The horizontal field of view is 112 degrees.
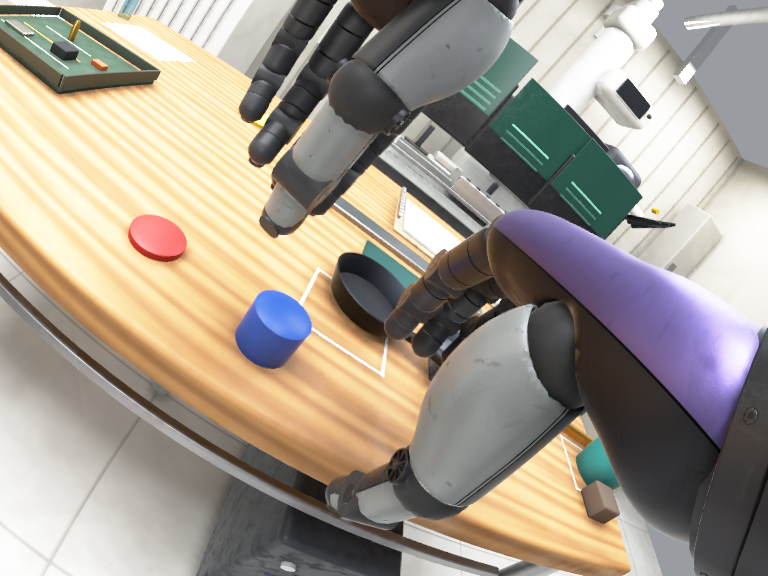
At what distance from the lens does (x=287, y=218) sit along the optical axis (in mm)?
228

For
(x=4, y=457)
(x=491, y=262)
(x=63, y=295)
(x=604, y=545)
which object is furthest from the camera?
(x=4, y=457)

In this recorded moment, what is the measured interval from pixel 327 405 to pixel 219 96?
0.789 meters

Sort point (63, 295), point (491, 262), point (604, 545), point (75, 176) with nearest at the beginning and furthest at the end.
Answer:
point (491, 262), point (63, 295), point (75, 176), point (604, 545)

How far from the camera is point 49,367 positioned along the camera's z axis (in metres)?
0.776

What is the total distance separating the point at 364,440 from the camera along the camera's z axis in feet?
1.191

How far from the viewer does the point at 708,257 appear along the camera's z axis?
2663 mm

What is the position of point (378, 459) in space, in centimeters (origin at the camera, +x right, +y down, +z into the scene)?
(-0.5, 16.5, 35.5)

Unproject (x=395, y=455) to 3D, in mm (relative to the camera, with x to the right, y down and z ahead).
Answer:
(5, 74, 164)

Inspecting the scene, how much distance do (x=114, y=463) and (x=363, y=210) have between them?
87.2 cm

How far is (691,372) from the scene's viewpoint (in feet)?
0.228

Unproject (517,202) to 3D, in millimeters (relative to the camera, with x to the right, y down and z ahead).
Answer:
(847, -542, 2366)

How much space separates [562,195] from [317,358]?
207.8cm

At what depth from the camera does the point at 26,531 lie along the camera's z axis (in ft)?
1.553

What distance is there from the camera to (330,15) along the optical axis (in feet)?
8.453

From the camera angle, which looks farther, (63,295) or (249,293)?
(249,293)

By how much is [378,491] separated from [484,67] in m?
0.212

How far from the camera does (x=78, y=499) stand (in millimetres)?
620

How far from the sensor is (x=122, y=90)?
0.525 m

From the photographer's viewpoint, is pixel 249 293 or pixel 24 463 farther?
pixel 24 463

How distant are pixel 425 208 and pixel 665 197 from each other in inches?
122.43

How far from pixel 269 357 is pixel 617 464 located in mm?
305

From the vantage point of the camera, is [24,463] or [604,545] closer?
[604,545]
